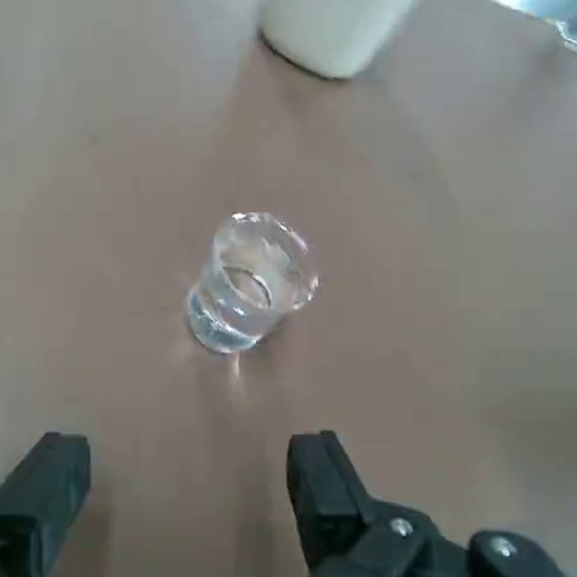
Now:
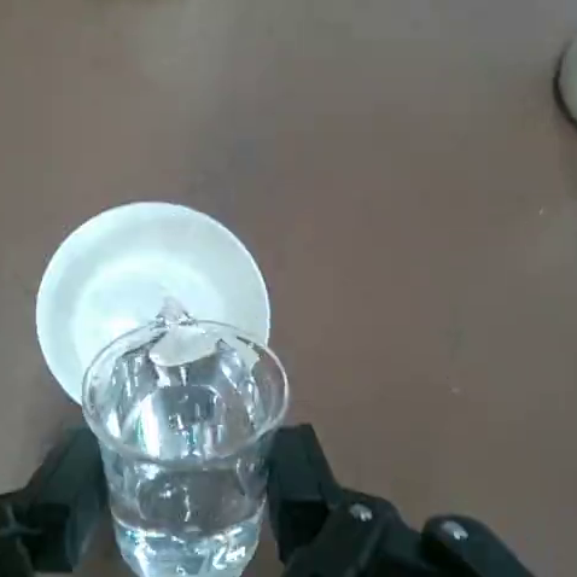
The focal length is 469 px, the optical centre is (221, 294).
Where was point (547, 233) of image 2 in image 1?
[274, 142]
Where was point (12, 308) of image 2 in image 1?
out of view
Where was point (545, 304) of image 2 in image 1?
[282, 199]
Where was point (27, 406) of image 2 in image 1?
out of view
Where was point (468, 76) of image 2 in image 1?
[176, 27]
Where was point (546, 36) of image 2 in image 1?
out of view
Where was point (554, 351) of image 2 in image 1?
[299, 237]
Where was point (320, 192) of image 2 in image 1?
[24, 124]
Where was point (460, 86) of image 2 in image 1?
[168, 34]
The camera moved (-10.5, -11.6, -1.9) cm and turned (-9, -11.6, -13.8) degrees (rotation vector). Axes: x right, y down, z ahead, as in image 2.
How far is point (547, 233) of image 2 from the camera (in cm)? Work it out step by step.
In image 1: (274, 142)
Lens distortion: small
Corrected for the turn = (274, 142) rotated by (9, 11.6, 13.8) degrees = (430, 77)
Disparity in y = 77 - 233 = -156 px
Pixels from centre = 77 - 294 = -217 px
Depth = (focal length * move down - pixels from centre * move ahead) / disparity = (469 * (-11.6) - (-217) * (-1.9)) / (-156) = (-5440.4 - 412.3) / (-156) = -5852.7 / (-156) = 37.5 cm
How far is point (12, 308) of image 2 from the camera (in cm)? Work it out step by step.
In image 1: out of view, so can't triangulate
Depth ~ 26.8 cm
